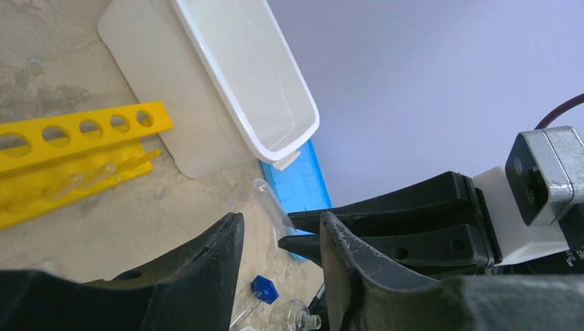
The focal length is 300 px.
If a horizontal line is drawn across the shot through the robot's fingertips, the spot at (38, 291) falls below it.
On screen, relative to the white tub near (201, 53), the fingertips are lower.
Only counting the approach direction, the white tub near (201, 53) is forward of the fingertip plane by 25 cm.
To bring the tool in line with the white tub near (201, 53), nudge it left.
